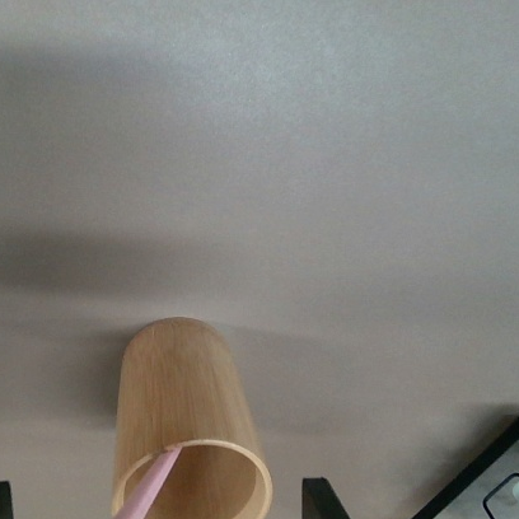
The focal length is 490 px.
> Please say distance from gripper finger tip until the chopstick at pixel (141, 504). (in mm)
It's 10mm.
